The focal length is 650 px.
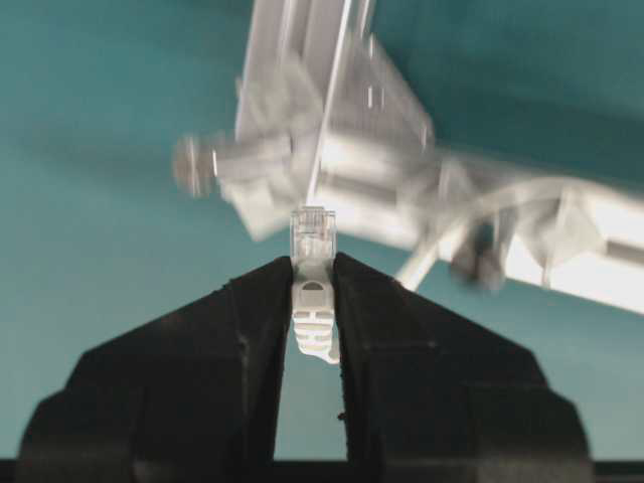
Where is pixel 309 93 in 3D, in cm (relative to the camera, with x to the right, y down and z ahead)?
(-0.3, -4.6, 19.2)

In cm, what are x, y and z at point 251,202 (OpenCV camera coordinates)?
(-2.1, -1.5, 20.4)

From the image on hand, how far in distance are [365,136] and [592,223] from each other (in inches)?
2.67

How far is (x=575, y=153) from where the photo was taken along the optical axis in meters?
0.201

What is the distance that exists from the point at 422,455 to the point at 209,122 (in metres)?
0.195

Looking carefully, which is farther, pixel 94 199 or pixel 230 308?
pixel 94 199

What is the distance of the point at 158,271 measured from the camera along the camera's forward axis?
264 mm

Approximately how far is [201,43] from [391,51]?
0.237 ft

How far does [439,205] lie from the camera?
0.184 m

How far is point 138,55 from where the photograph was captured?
0.249 m

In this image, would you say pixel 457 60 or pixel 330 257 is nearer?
pixel 330 257

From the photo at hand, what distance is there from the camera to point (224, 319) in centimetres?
10.0

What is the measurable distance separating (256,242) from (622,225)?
127mm

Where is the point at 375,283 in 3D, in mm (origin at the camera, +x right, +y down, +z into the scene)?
(11, 6, 124)

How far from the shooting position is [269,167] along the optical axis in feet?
0.625

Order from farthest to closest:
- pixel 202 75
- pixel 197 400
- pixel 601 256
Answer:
pixel 202 75 > pixel 601 256 > pixel 197 400

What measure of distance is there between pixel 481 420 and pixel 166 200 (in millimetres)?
203

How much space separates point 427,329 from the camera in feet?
0.321

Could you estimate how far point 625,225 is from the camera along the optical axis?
175 millimetres

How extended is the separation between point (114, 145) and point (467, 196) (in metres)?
0.148

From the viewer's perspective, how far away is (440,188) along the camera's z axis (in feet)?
0.602

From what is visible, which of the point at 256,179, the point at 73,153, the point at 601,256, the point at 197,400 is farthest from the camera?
the point at 73,153

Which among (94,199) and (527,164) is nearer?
(527,164)
